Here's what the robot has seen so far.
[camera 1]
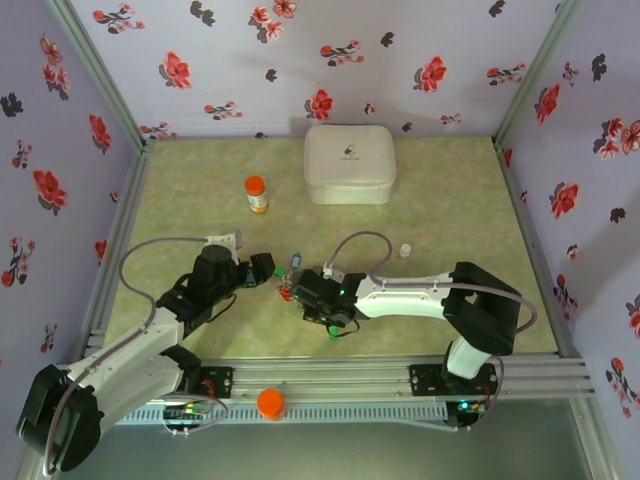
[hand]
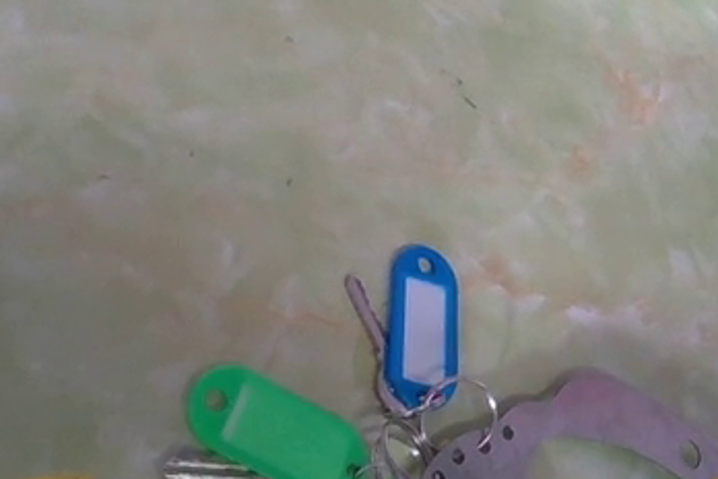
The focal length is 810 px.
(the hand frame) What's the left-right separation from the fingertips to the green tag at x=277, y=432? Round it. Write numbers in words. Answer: three centimetres to the left
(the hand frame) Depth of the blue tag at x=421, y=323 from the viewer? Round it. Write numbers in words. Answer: twenty-three centimetres
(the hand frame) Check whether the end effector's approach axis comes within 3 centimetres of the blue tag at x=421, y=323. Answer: no
